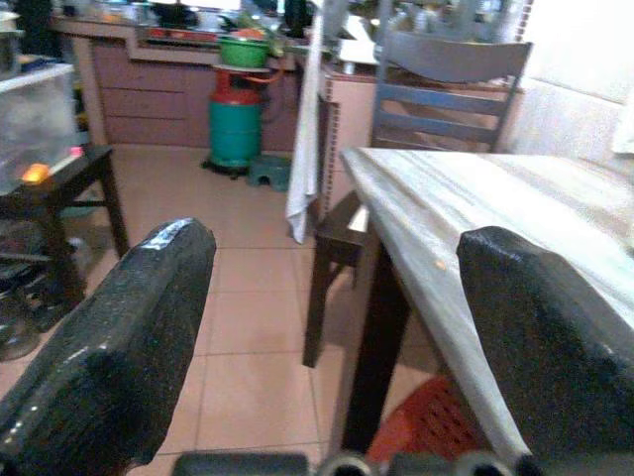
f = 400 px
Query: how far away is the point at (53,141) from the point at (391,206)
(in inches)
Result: Roughly 42.5 inches in a straight line.
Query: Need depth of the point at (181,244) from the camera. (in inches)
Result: Approximately 3.2 inches.
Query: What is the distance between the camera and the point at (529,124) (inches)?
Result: The camera is 45.5 inches from the point at (529,124).
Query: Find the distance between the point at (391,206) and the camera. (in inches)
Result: It's 14.2 inches away.
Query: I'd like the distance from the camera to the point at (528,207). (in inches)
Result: Depth: 15.5 inches.
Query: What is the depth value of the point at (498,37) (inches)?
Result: The depth is 45.5 inches.
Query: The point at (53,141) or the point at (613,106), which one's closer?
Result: The point at (613,106) is the nearer one.
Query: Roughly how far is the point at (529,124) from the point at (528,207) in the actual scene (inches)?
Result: The distance is about 35.8 inches.
